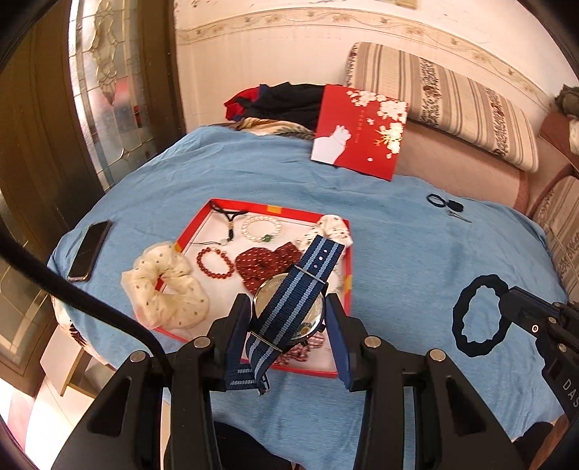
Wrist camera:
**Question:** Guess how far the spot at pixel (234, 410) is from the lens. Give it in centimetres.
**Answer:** 18.9 centimetres, roughly.

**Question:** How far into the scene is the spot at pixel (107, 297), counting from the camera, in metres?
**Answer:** I'd say 0.268 metres.

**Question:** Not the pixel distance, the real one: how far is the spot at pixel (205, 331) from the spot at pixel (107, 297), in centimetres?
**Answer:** 19.5 centimetres

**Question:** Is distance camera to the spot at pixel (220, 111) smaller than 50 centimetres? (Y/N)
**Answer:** N

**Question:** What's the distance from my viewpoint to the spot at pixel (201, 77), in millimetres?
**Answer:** 890 millimetres or so.

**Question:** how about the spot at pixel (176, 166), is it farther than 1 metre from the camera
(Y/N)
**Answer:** N

